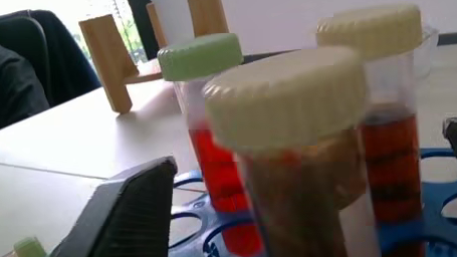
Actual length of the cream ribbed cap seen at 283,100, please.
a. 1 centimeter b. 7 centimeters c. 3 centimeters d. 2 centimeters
c
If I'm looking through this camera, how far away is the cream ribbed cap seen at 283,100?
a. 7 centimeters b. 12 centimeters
a
